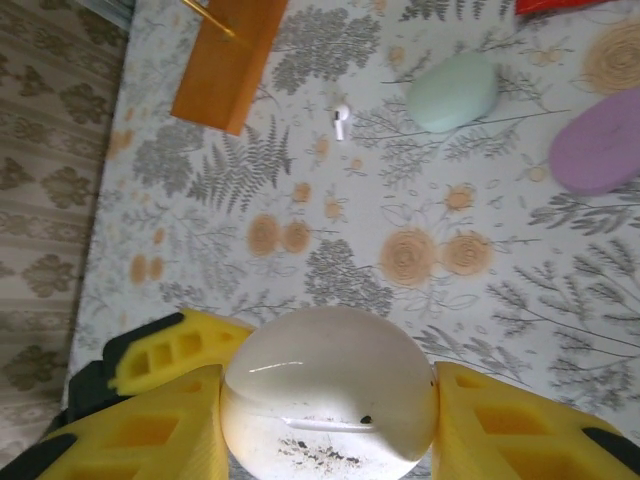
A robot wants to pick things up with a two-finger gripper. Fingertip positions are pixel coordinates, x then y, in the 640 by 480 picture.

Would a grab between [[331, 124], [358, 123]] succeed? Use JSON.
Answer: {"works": true}

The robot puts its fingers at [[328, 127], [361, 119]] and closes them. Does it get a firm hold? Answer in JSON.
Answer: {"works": true}

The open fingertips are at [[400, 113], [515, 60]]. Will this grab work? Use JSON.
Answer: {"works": true}

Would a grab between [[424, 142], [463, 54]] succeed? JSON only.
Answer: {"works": true}

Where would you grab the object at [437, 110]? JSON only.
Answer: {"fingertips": [[404, 122], [512, 68]]}

